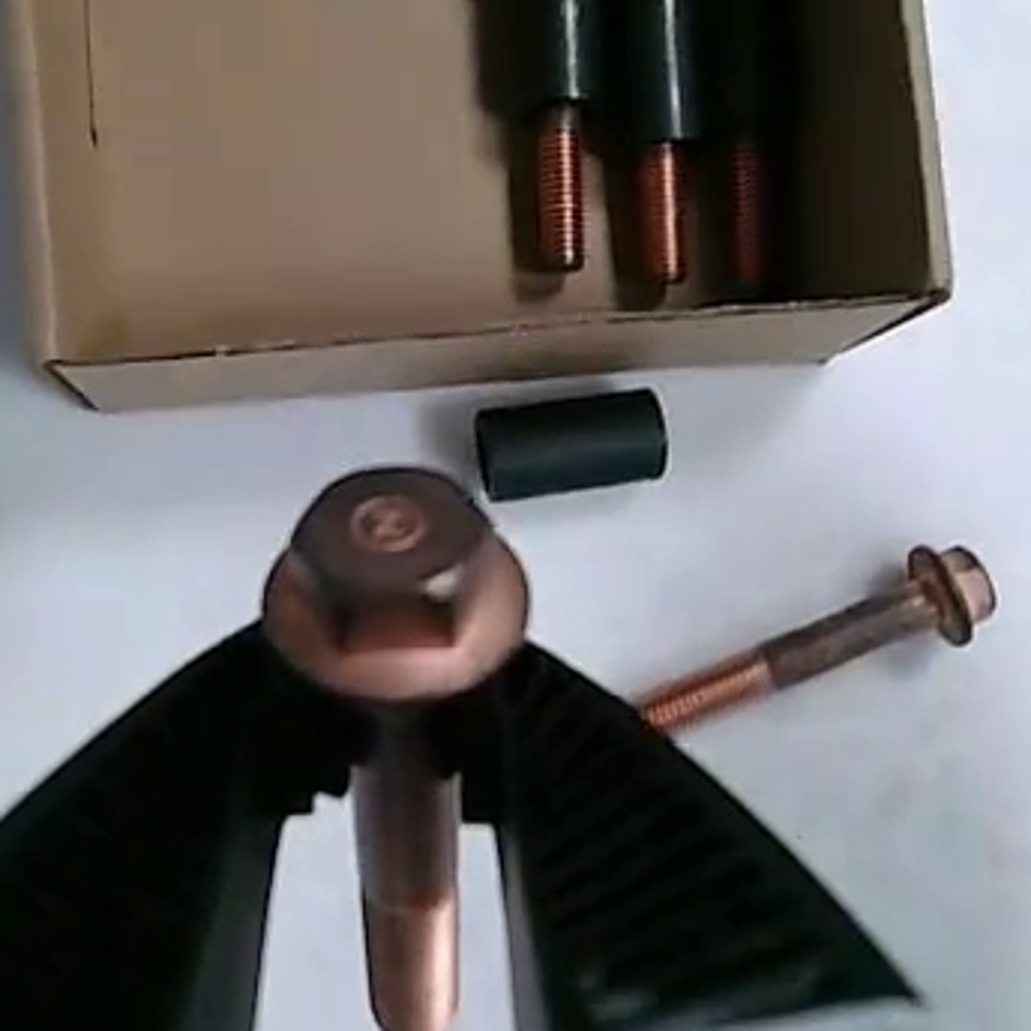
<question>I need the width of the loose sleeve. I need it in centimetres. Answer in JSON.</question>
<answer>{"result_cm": 1.8}</answer>
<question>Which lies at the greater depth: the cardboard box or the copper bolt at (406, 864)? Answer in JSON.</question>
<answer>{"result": "cardboard box"}</answer>
